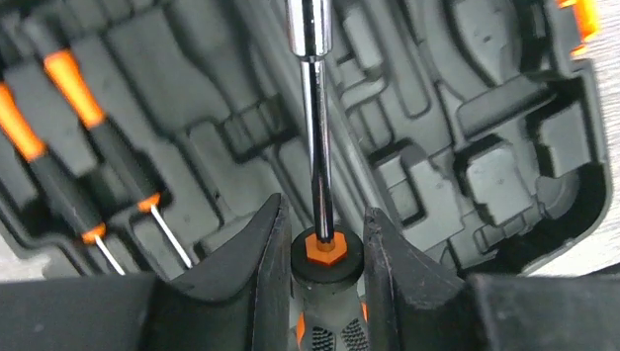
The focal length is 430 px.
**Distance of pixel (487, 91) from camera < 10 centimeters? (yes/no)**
No

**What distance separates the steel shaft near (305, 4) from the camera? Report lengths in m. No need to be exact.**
About 0.09 meters.

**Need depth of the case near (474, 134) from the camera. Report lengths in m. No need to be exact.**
The depth is 0.24 meters.

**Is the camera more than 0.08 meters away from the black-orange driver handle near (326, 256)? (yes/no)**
Yes

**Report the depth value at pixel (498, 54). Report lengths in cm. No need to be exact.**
Roughly 23 centimeters.

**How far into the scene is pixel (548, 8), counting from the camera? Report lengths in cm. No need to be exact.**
21 centimeters from the camera.

